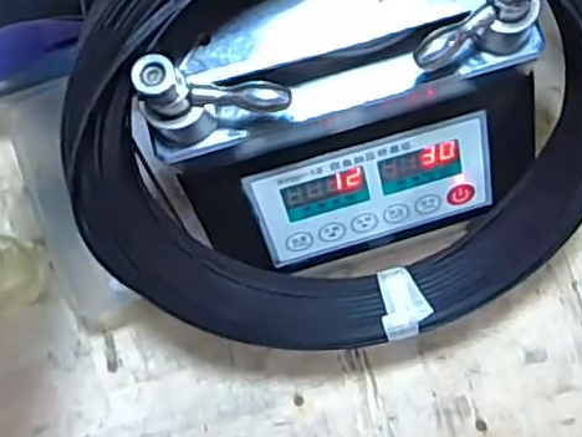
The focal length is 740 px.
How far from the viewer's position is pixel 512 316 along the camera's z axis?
59.5 centimetres

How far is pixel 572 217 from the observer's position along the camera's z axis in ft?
1.421

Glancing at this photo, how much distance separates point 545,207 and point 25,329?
0.421 meters

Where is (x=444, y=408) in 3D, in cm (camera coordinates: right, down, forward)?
(12.4, 15.0, 59.5)

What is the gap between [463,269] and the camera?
1.584 ft

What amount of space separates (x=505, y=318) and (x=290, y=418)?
18.8 cm

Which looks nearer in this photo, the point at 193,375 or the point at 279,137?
the point at 279,137

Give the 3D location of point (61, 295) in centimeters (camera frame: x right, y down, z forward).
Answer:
(-17.7, 5.8, 63.3)

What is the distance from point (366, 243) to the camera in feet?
1.670

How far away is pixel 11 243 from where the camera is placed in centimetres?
62.2

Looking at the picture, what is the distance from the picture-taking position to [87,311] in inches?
24.82

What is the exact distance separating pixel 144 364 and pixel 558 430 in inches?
13.02

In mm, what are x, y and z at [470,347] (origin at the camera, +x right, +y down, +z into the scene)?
(146, 104, 598)

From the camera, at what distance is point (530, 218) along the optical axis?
1.504ft

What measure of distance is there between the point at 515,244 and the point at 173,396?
307 mm

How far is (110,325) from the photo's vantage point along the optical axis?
62.9cm

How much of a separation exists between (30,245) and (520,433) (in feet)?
1.355

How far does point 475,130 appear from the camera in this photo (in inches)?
17.69

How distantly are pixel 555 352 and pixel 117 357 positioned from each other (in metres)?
0.349
